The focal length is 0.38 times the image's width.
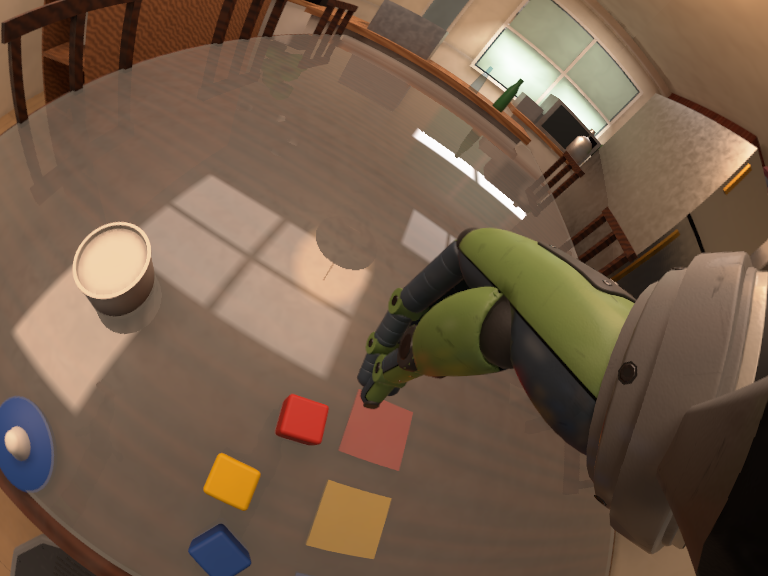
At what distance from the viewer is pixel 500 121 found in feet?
6.185

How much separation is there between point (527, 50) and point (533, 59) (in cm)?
15.9

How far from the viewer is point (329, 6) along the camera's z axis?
1.173m

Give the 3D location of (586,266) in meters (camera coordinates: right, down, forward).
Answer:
(0.058, -0.006, 0.070)

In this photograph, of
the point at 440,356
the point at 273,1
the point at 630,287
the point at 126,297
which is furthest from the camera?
the point at 273,1

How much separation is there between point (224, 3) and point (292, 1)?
193.5 centimetres

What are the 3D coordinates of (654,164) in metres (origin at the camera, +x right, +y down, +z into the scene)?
(1.858, -0.848, 1.266)

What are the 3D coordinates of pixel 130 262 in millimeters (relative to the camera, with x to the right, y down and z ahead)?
(-296, -30, 251)

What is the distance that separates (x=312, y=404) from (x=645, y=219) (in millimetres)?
2018

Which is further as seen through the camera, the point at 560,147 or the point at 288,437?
the point at 560,147

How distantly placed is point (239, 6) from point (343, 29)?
898 millimetres

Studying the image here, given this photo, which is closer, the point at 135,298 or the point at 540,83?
the point at 135,298

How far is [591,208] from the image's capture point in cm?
178.8

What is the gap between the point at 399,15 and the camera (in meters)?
1.507

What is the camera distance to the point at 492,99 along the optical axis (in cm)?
356.3

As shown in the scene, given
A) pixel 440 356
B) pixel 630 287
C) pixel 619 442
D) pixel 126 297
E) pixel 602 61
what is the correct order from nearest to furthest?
pixel 619 442 → pixel 440 356 → pixel 126 297 → pixel 630 287 → pixel 602 61

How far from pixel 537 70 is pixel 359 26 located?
3.012 meters

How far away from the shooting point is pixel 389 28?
5.256ft

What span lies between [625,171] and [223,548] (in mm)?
2632

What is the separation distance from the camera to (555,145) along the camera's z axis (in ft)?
7.344

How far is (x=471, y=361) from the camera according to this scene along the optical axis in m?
0.084

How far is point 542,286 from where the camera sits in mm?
67

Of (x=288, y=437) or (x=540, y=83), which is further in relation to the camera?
(x=540, y=83)
